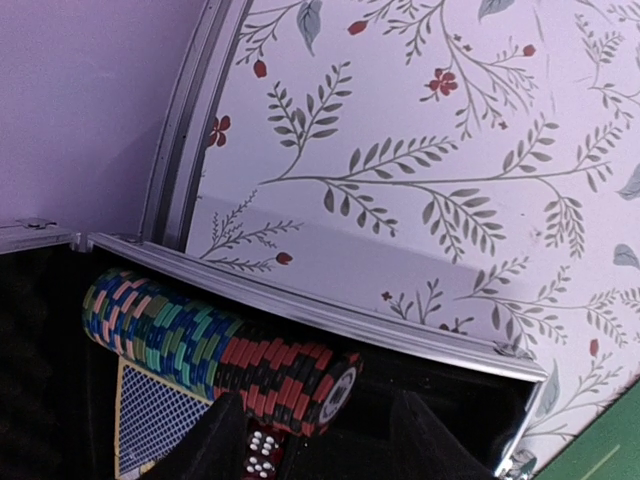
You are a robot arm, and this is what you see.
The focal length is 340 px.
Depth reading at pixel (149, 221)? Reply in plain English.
Depth: 0.212 metres.
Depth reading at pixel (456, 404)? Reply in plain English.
Depth: 0.133 metres.
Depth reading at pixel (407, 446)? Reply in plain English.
Depth: 0.076 metres.
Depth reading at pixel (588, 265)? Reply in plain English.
Depth: 0.127 metres.
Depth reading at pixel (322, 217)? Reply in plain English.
Depth: 0.147 metres.
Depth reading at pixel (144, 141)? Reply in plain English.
Depth: 0.196 metres.
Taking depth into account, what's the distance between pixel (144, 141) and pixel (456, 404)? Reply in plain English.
That's roughly 0.231 metres.
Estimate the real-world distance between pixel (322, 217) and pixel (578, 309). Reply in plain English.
Looks like 0.132 metres.
